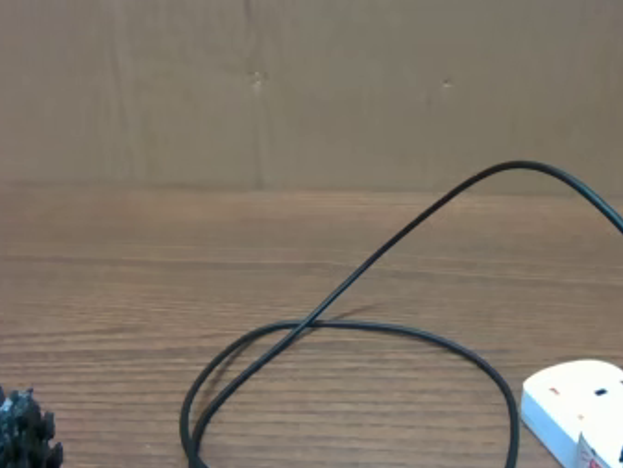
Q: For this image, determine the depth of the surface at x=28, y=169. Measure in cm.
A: Somewhere near 70.3 centimeters.
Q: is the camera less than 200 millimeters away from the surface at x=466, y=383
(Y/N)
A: N
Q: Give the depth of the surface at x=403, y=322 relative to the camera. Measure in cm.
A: The depth is 42.6 centimeters.
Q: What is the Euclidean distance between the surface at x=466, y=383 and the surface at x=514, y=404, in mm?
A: My estimate is 32 millimeters.
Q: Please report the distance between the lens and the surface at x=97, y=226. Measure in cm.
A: About 59.5 centimeters.
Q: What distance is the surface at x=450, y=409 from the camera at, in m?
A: 0.350 meters from the camera.
